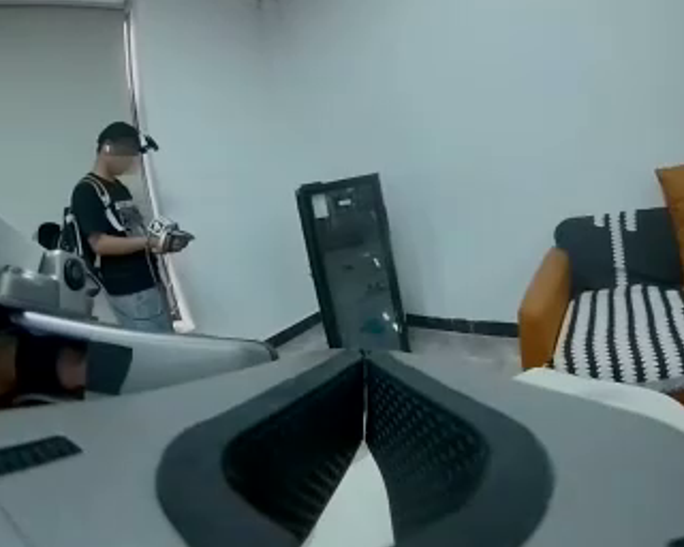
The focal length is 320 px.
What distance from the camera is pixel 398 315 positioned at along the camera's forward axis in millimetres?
1570

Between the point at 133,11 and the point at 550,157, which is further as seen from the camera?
the point at 133,11

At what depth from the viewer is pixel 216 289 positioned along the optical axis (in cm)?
210.2

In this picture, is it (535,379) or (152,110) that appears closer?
(535,379)

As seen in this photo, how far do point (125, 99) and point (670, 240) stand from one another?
299.4 cm

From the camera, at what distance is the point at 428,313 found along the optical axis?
6.791ft

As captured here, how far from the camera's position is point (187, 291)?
1967 millimetres

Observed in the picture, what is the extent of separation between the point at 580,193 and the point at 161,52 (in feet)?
8.30

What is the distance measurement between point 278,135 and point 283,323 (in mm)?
1415

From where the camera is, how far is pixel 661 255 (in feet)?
3.12

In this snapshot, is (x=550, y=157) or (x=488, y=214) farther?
(x=488, y=214)

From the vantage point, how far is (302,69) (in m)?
2.02

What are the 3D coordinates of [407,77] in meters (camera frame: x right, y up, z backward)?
(0.357, 1.081, -1.552)

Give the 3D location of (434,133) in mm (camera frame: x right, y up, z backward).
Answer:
(503, 746, -1580)

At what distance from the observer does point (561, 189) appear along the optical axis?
126.0 centimetres

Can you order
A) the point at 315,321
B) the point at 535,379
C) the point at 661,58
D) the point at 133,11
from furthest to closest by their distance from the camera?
the point at 315,321
the point at 133,11
the point at 661,58
the point at 535,379

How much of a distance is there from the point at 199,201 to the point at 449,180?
1.54 meters

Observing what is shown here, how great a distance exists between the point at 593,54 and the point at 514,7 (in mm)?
444

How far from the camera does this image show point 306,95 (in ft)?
6.85

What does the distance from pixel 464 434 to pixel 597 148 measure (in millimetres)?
1576

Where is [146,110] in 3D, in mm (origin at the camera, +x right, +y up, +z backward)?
(-1216, 918, -1645)

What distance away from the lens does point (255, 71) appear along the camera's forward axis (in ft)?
6.79

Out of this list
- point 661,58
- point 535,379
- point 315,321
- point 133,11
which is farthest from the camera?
point 315,321
